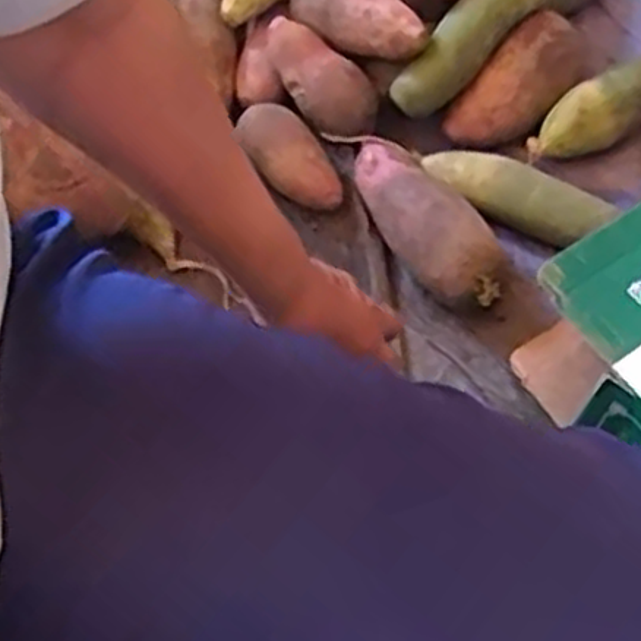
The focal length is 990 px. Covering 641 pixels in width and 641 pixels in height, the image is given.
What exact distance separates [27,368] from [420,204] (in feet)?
1.58

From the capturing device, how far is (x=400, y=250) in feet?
2.67

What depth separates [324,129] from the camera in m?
0.90

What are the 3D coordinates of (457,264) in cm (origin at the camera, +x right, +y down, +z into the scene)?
(11.1, -4.6, 78.5)

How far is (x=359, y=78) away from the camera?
2.930ft

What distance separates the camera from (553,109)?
2.883 ft

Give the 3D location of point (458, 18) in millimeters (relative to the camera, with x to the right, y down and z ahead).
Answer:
(124, -270, 867)

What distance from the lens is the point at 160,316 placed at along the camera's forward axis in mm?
386

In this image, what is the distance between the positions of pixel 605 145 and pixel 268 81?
31.5 cm

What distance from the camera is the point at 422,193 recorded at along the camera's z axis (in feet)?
2.65

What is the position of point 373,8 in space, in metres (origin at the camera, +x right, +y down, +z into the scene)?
(0.047, -0.273, 0.851)

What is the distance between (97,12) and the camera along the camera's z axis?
1.367 ft

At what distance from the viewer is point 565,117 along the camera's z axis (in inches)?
34.64

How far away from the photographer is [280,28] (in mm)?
894

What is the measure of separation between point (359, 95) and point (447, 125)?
0.09 meters
